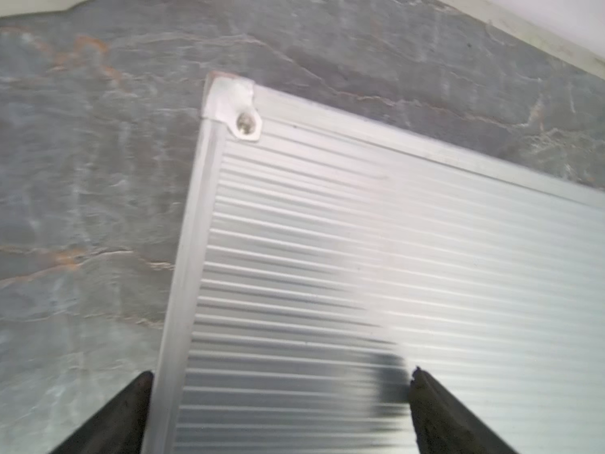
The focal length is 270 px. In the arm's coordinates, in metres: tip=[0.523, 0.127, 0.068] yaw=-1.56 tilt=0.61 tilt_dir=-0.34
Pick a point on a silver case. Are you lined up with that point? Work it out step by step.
Silver case: at (394, 251)
Spot straight below the gripper: (282, 391)
Offset right in the image ~ 0.035 m
Offset up in the image ~ 0.046 m
Image right, in the arm's axes = (cos(yaw), sin(yaw)) = (cos(-1.56), sin(-1.56)) = (0.011, -1.000)
Image up, in the arm's axes = (-sin(yaw), cos(yaw)) = (1.000, 0.011)
Move = offset right * image right + offset up * image up = 0.035 * (0.011, -1.000) + 0.046 * (1.000, 0.011) = (0.046, -0.034) m
New position = tip + move = (0.523, 0.127) + (0.046, -0.034) = (0.569, 0.093) m
Length of the move = sqrt(0.046**2 + (-0.034)**2) = 0.057 m
Lined up (within 0.02 m)? 0.057 >= 0.02, so no
